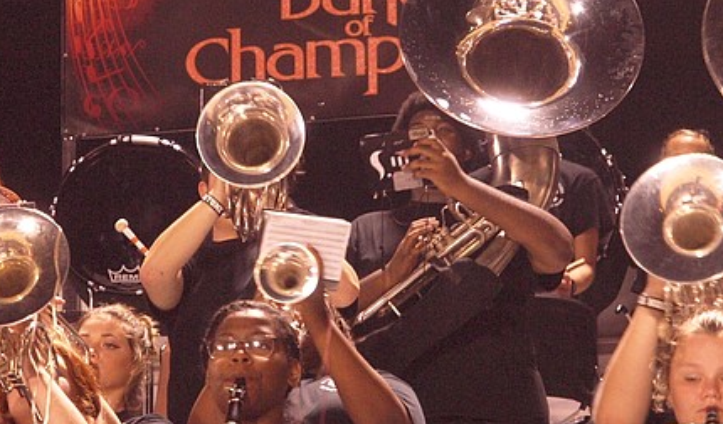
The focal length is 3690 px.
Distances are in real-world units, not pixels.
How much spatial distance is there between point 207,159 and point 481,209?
69 cm

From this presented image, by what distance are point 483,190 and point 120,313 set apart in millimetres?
1118

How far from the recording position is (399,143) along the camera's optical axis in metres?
9.65

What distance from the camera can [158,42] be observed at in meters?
13.8

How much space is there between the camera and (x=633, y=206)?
28.2 ft

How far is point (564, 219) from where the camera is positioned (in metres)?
10.6

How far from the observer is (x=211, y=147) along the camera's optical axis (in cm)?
911

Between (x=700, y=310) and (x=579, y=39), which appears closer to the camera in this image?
(x=700, y=310)

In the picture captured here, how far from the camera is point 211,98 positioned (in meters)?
9.38

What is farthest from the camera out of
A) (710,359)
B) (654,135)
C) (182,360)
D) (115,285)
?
(654,135)

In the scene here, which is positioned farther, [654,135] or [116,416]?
[654,135]

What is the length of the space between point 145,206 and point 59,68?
371 centimetres

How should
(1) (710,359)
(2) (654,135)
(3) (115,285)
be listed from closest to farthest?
1. (1) (710,359)
2. (3) (115,285)
3. (2) (654,135)

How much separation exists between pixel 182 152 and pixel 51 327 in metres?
2.79

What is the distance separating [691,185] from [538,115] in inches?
45.4

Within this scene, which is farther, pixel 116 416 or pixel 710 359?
pixel 116 416

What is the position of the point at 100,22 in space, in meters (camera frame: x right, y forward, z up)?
(-0.99, 14.01, 0.72)

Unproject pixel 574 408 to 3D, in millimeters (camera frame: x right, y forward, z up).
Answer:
(586, 10187, -540)

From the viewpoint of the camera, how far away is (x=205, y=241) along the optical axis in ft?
30.5

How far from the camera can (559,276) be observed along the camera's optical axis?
9413 mm

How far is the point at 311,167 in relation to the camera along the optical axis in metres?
13.7

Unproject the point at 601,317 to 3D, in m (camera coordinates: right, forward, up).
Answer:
(0.77, 11.90, -0.34)

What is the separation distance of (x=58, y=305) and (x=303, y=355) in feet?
2.66
